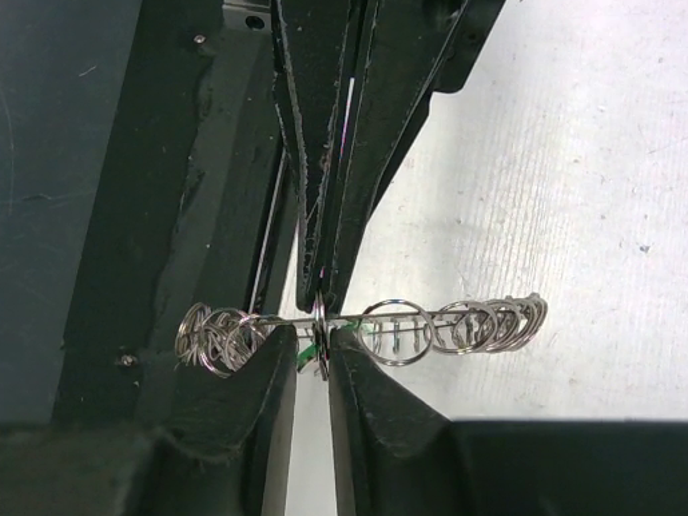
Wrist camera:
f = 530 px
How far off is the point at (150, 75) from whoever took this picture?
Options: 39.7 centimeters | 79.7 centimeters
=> 39.7 centimeters
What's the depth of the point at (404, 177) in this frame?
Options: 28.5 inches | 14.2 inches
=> 14.2 inches
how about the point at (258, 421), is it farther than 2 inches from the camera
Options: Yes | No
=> Yes
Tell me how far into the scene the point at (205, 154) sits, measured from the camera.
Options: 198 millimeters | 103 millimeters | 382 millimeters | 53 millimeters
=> 382 millimeters
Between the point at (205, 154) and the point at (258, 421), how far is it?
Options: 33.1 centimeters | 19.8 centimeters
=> 33.1 centimeters
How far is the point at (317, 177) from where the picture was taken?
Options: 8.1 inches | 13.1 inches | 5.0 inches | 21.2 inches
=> 5.0 inches
